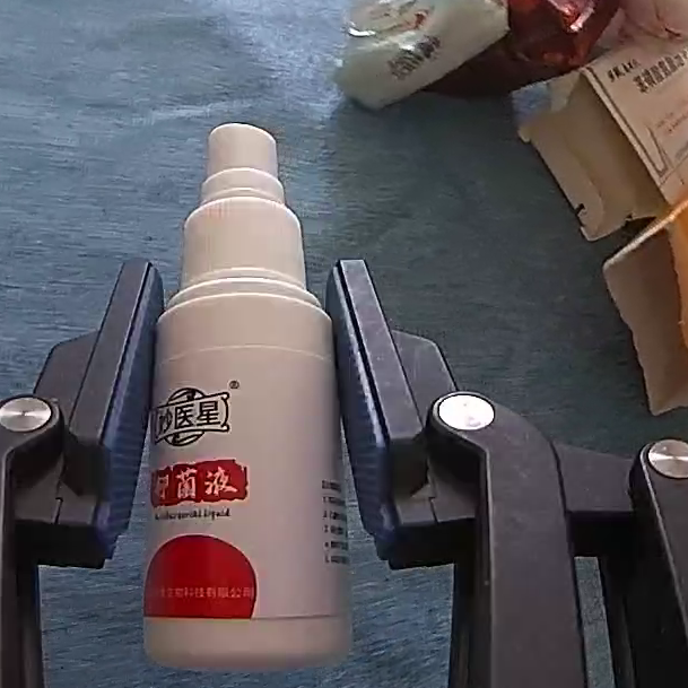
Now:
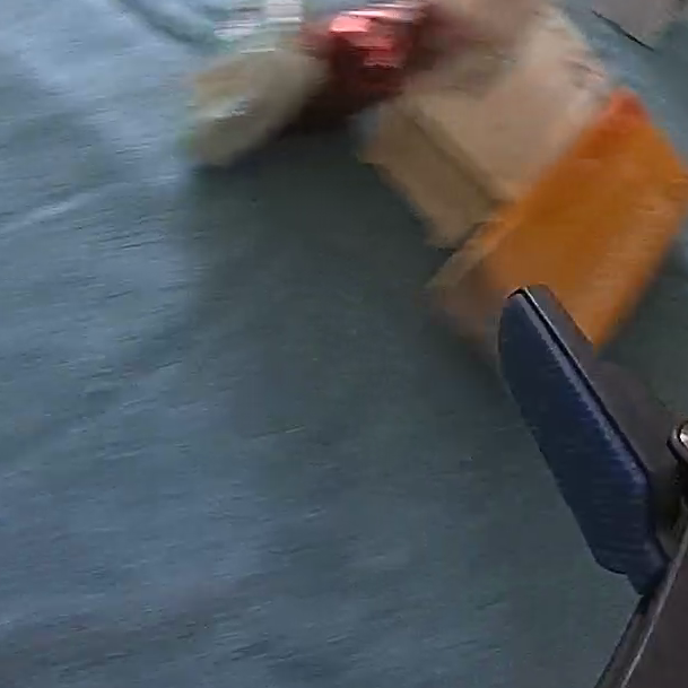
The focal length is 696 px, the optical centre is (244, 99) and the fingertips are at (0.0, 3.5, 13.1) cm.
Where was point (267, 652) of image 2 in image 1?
[361, 641]
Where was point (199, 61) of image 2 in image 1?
[354, 0]
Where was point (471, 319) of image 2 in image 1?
[635, 306]
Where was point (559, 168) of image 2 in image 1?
out of view
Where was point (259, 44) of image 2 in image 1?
out of view
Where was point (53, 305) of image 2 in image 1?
[171, 210]
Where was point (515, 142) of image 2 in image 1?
[677, 148]
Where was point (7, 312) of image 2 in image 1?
[117, 207]
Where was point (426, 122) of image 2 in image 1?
[602, 104]
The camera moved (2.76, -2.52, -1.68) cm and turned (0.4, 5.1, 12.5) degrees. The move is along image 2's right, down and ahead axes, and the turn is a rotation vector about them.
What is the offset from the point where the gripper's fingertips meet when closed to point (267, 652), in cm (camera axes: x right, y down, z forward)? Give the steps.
In image 1: (361, 641)
Lens distortion: too large to triangulate
Depth: about 12.0 cm
Right of the camera: about 0.5 cm
Down from the camera: about 12.5 cm
From the fingertips = (right, down, depth) - fingertips = (0.5, 12.5, 12.0) - (0.0, 3.5, 13.1) = (0.5, 9.0, -1.1) cm
Is that point where the fingertips would close? no
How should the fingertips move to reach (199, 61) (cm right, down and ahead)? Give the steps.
In image 1: (354, 0)
Lens distortion: small
Without the rotation = (354, 0) rotated by (-0.4, -5.1, -12.5) degrees = (268, -9)
Disparity in y = -9 - 61 = -70 px
Pixels from centre = -9 - 99 = -108 px
Depth = (focal length * move down - pixels from centre * move ahead) / disparity = (696 * (-2.52) - (-108) * (-1.68)) / (-70) = (-1753.92 - 181.44) / (-70) = -1935.36 / (-70) = 27.6 cm
Right of the camera = (x - centre x) * depth / focal length = (199 - 244) * 27.6 / 696 = -1.8 cm
Down from the camera = (y - centre y) * depth / focal length = (61 - 99) * 27.6 / 696 = -1.5 cm
From the fingertips = (right, down, depth) - fingertips = (-1.8, -1.5, 27.6) - (0.0, 3.5, 13.1) = (-1.8, -5.0, 14.5) cm
Is that point where the fingertips would close? no
